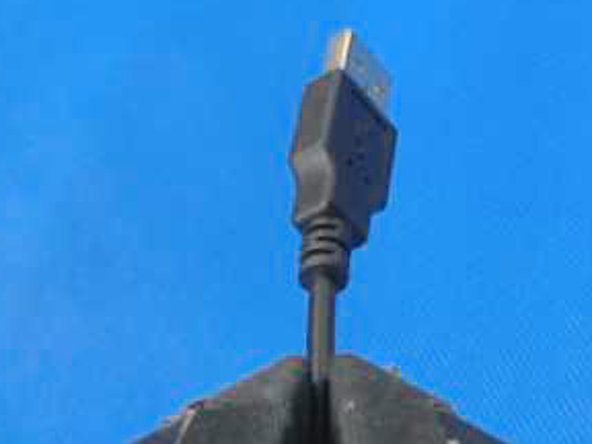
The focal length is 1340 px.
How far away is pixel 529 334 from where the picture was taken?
0.263 metres

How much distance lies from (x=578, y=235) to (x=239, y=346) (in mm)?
74

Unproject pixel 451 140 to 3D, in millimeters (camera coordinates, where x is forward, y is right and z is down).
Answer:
(292, 34, -18)

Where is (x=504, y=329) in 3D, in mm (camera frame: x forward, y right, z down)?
(264, 41, 21)

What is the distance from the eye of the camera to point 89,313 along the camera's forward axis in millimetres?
275

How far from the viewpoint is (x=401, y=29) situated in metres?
0.311

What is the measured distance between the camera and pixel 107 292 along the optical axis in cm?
27.7

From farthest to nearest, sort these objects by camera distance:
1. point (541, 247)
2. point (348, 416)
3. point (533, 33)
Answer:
point (533, 33)
point (541, 247)
point (348, 416)

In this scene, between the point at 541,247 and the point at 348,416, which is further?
the point at 541,247

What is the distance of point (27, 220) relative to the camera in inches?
11.42

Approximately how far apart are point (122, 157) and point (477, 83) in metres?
0.081

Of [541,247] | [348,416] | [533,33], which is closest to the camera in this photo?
[348,416]

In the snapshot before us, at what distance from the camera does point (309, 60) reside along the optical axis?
30.8cm

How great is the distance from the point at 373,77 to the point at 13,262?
0.419 feet

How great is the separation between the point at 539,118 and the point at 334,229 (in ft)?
0.449

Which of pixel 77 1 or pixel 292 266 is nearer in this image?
pixel 292 266

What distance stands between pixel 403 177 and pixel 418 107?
0.019 m

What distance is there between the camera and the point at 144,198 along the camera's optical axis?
0.290 m

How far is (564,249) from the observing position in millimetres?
274

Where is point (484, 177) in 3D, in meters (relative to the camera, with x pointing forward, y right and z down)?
(0.286, 0.040, -0.009)

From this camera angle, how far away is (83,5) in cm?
32.5

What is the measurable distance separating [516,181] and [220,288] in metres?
0.067

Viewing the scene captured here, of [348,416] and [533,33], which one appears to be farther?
[533,33]
